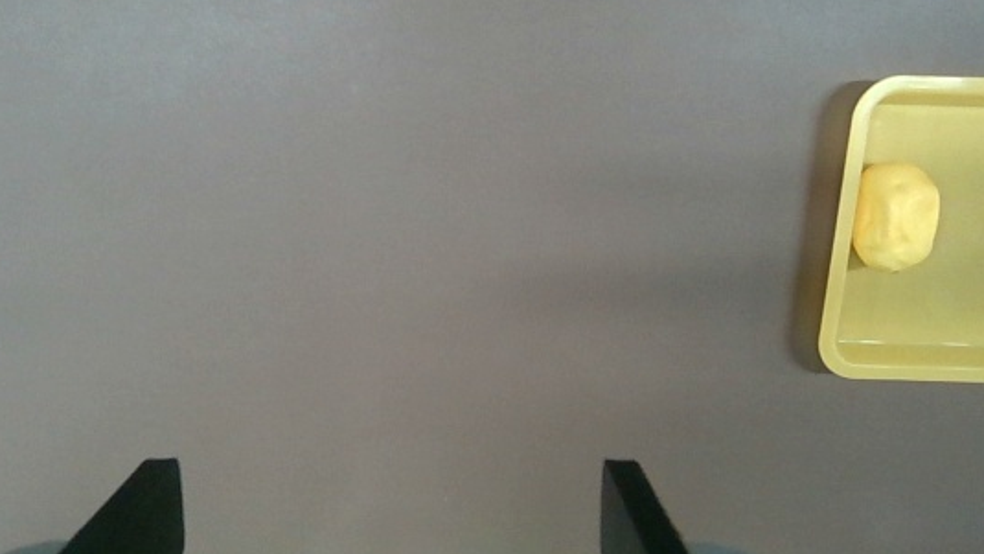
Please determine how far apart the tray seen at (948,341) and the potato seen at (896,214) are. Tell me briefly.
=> About 161 millimetres.
